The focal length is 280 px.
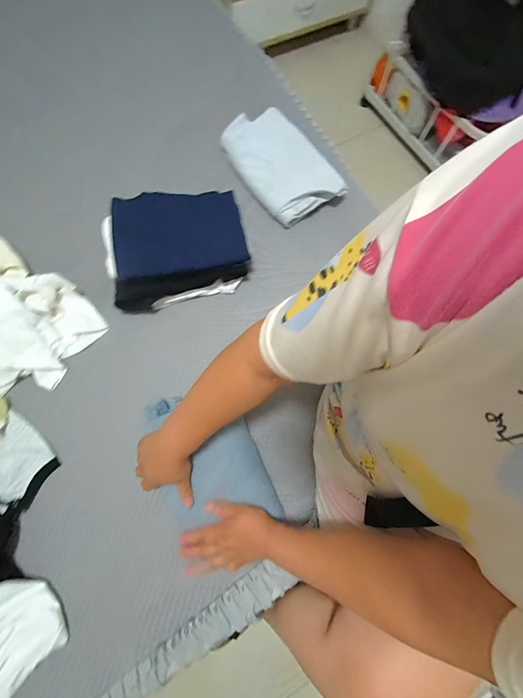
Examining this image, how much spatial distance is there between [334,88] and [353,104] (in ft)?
0.458

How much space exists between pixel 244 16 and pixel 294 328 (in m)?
1.787

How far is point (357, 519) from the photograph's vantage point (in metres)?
0.414

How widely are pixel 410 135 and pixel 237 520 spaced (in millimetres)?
1636

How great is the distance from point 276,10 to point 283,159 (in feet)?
3.957

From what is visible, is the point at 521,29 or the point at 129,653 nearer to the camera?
the point at 129,653

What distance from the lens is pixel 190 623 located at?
1.427ft

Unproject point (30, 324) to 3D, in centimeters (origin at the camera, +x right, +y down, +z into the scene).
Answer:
(-42.6, -4.4, 51.6)

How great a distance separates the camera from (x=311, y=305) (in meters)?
0.227

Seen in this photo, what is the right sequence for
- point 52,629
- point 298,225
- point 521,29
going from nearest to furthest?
point 52,629, point 298,225, point 521,29

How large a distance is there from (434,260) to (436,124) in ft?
4.695

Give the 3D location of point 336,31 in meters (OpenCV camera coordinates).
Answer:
(0.377, -1.598, 1.407)

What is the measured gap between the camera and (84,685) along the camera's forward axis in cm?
42.6

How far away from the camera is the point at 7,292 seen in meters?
0.516

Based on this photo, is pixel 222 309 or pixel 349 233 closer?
pixel 222 309

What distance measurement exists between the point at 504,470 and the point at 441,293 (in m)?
0.126

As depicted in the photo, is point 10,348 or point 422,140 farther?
point 422,140

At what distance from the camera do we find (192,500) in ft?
1.482

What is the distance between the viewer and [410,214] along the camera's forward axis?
147 mm

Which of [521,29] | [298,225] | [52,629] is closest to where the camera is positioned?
[52,629]

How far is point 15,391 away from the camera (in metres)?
0.523

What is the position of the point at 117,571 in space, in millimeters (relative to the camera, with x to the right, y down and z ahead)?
(-252, 389, 488)

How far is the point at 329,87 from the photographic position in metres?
1.493
